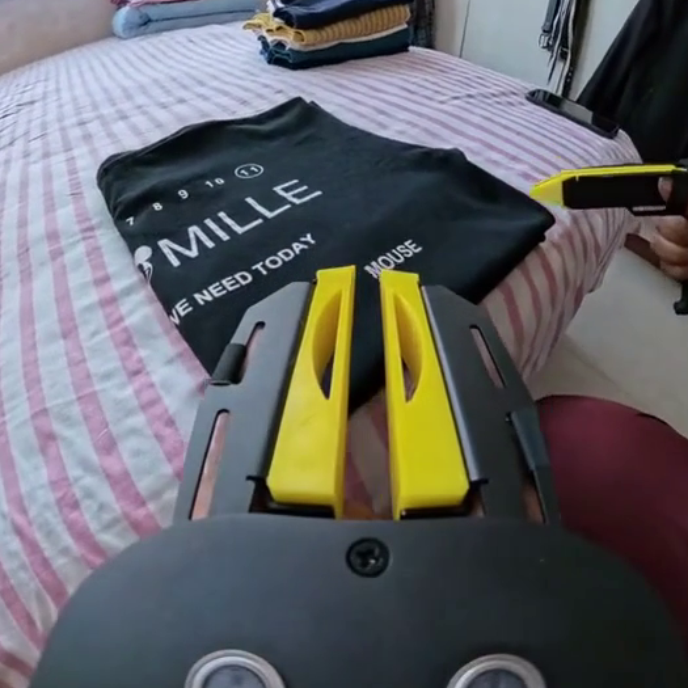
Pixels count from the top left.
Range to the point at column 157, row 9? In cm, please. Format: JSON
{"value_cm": 97.0}
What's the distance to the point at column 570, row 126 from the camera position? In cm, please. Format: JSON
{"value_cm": 51.5}
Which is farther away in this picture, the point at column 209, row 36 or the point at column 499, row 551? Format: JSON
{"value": "point at column 209, row 36"}
